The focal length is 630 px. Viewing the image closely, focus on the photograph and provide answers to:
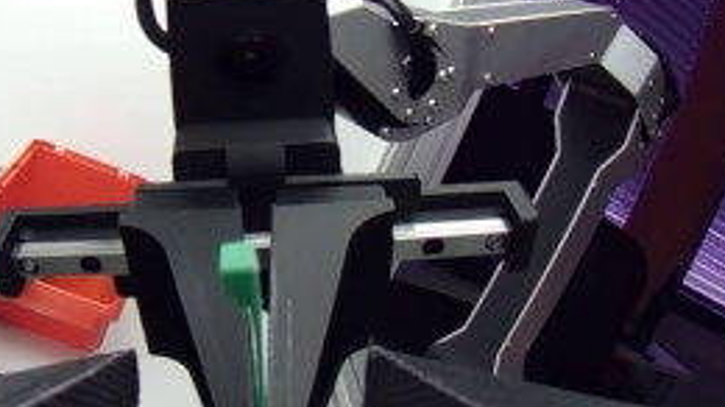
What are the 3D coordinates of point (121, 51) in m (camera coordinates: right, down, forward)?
(-0.299, -0.193, 0.738)

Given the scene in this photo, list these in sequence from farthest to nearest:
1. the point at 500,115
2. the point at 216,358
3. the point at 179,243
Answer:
1. the point at 500,115
2. the point at 179,243
3. the point at 216,358

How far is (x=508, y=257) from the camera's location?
193 mm

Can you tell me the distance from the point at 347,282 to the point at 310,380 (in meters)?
0.034

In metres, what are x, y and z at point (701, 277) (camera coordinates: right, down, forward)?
(1.825, 0.389, 3.024)

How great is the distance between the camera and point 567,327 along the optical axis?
4.653ft

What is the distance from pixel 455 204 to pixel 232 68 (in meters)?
0.079

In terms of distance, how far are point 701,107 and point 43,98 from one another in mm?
2256

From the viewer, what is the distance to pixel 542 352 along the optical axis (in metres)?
1.414

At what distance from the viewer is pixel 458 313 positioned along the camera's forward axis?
1517mm

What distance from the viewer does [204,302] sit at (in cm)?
13.7

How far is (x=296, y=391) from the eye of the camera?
12.4 centimetres

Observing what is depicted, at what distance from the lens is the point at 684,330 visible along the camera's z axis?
9.903ft

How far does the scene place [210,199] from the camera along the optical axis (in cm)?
16.5

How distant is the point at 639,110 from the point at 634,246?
1155mm

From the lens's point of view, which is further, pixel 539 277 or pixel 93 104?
pixel 93 104

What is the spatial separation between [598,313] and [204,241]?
145.0cm

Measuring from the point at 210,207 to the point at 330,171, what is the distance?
3.7 centimetres

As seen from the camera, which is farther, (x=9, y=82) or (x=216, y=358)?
(x=9, y=82)

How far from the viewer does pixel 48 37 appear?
2.337 ft

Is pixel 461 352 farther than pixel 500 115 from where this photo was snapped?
No

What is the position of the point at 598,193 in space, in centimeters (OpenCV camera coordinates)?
(18.4, -0.7, 46.8)

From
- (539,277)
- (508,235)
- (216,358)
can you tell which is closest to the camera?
(216,358)
